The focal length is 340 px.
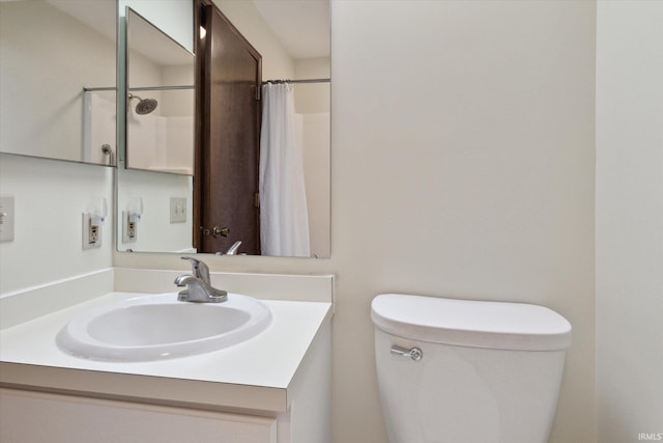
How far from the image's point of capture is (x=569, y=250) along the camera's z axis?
94cm

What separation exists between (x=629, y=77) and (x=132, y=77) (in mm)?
1422

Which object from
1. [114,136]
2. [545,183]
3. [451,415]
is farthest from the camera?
[114,136]

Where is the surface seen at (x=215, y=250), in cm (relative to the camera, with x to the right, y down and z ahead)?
(-37, 9, 110)

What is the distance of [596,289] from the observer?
93 centimetres

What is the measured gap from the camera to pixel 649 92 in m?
0.74

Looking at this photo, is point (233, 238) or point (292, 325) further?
point (233, 238)

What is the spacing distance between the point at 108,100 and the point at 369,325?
1.08 metres

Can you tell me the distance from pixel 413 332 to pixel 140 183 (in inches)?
39.7

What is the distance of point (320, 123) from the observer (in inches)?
40.6

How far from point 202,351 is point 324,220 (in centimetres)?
51

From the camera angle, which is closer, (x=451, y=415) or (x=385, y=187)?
(x=451, y=415)

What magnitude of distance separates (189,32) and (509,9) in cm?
98

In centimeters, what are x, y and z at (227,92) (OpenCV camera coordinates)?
(-33, -41, 109)

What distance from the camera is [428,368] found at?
2.59 feet

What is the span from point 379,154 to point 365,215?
19 centimetres

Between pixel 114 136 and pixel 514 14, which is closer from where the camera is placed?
pixel 514 14

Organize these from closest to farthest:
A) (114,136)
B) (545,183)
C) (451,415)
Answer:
(451,415) < (545,183) < (114,136)

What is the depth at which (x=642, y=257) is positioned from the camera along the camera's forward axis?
750 millimetres

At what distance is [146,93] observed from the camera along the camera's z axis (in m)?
1.16

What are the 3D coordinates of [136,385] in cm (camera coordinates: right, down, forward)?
(-33, 28, 58)

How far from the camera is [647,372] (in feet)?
2.40

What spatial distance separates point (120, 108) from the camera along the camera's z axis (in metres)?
1.14
